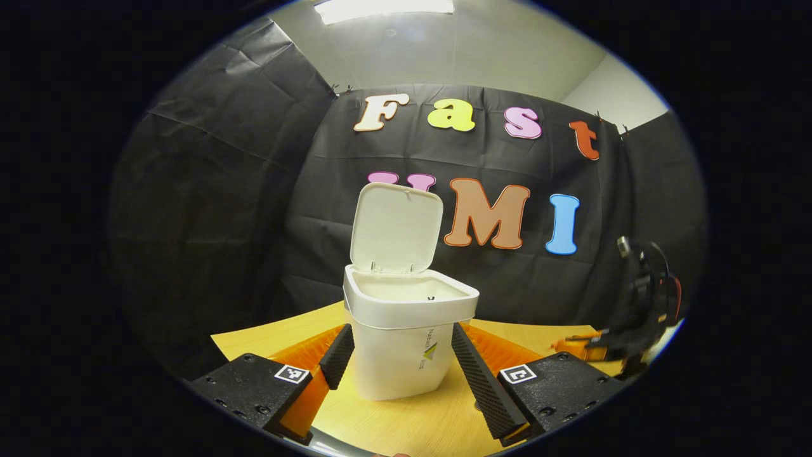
Prompt: How wide does the lid measure, in cm?
Response: 19.1 centimetres

Prompt: How far from the camera would you say the lid is, in cm?
Response: 41.0 centimetres

